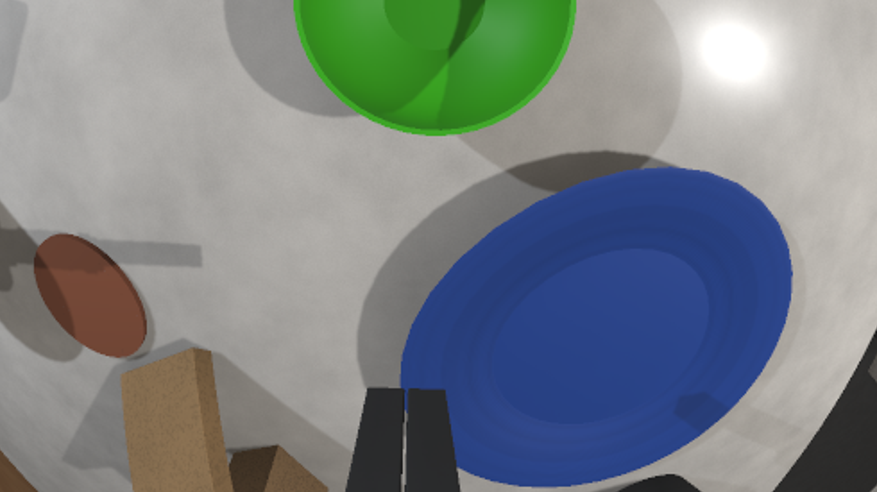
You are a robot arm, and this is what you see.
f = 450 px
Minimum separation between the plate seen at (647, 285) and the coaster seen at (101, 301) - 15 cm
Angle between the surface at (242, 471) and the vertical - 0 degrees
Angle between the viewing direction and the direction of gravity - 29 degrees
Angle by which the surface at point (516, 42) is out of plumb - 46 degrees
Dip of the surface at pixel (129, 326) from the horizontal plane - 0 degrees
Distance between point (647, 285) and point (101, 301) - 30 cm
